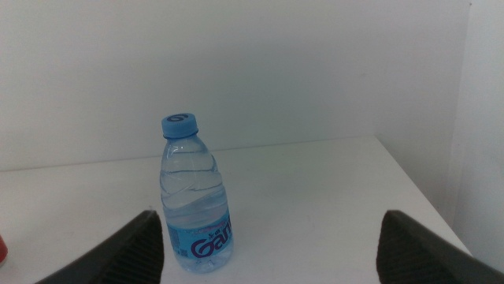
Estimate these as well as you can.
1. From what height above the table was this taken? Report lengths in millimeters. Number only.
260
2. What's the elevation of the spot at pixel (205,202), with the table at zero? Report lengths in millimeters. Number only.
80
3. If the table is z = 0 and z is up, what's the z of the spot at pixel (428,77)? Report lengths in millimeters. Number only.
102
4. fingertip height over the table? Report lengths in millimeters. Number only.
185
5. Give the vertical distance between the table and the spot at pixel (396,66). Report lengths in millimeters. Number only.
127
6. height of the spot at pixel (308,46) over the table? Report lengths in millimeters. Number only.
175
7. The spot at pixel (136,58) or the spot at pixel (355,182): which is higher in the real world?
spot at pixel (136,58)
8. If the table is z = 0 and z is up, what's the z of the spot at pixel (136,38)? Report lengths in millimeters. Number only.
216
